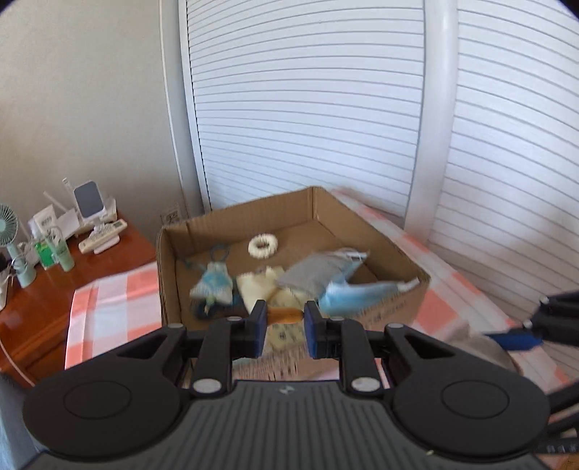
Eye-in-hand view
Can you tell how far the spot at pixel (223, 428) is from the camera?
45 millimeters
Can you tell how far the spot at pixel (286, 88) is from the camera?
529 millimeters
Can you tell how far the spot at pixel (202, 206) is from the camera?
1033 millimeters
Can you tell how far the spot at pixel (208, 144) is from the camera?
831 millimeters
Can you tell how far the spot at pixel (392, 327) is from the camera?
93 millimeters
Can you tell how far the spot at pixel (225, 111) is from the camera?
696 millimeters
